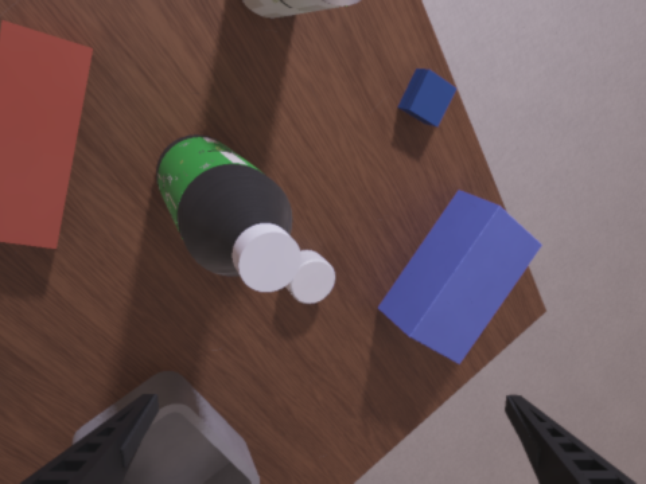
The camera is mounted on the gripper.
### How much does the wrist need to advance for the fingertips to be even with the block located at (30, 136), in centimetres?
The block located at (30, 136) is 19.5 centimetres ahead.

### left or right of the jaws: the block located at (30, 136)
Left, no doubt.

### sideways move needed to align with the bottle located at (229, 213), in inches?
I'd say 2.1 inches to the left.

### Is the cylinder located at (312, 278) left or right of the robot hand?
Left, judging by the image.

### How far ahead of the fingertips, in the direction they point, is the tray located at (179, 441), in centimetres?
Still 26.9 centimetres.

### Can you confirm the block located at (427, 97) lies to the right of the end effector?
Yes.

